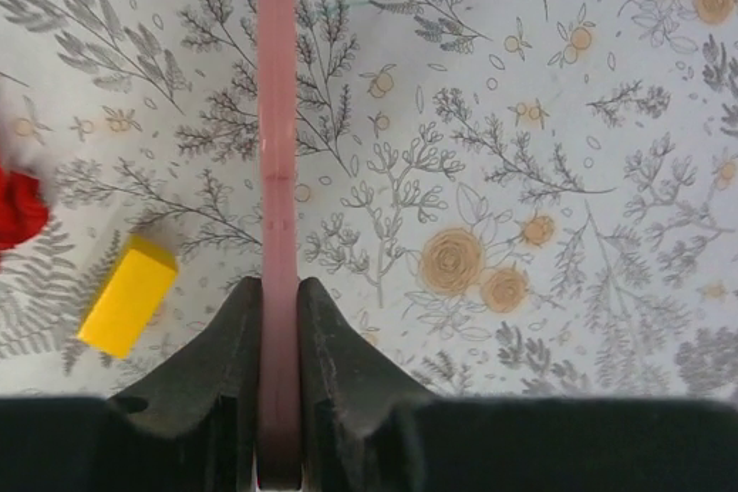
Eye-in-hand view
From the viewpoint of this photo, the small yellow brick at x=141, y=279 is 0.278 m away.
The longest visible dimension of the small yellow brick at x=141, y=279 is 0.054 m.
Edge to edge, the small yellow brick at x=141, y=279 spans 0.026 m.
